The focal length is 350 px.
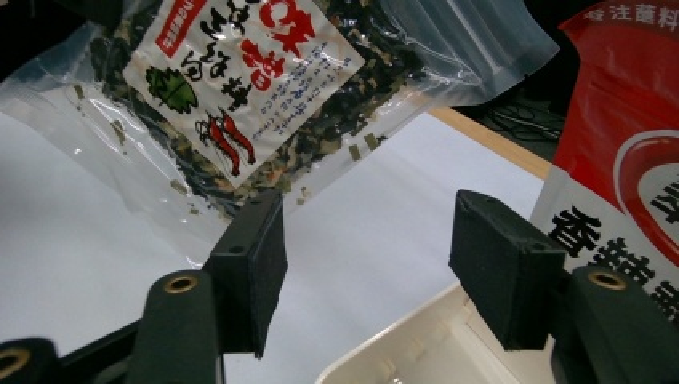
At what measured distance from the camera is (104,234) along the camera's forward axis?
30.4cm

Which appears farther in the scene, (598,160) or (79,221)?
(79,221)

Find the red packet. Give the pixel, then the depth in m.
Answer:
(633, 160), 0.162 m

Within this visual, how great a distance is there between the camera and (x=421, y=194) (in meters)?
0.365

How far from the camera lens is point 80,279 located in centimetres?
26.9

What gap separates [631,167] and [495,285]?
13.8 centimetres

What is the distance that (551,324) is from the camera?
0.231 feet

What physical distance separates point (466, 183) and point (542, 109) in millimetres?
1947

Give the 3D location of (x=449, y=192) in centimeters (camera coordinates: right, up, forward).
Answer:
(11.6, -0.1, 36.9)

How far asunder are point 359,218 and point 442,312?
0.127 meters

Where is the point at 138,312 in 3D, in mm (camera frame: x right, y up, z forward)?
(-146, -88, 252)

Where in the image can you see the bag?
(265,88)

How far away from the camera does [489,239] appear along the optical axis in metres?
0.081

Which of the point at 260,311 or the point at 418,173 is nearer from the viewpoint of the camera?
the point at 260,311

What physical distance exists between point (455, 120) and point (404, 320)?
37.7cm

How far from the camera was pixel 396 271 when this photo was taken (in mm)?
291

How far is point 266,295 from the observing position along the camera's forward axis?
0.080 metres

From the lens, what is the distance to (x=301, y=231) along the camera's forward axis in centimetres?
31.9

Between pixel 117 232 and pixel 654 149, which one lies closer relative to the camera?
pixel 654 149
